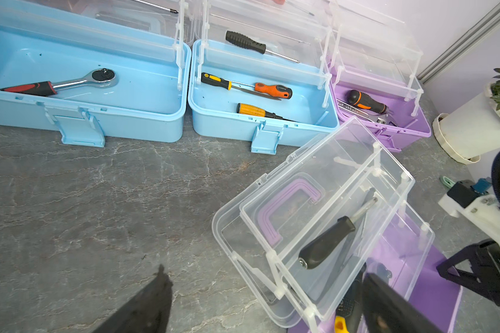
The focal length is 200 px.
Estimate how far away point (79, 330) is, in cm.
21.7
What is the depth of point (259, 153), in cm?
38.4
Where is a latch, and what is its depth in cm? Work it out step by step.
Pixel: (268, 134)
Edge pixels: (253, 135), (278, 142)
Size in the image = √((278 - 253)² + (142 - 135)²) = 26 px
Actual size ≈ 4.8 cm
Distance = focal length · actual size / size in the image = 200 · 4.8 / 26 = 36.9 cm
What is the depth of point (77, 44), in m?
0.320
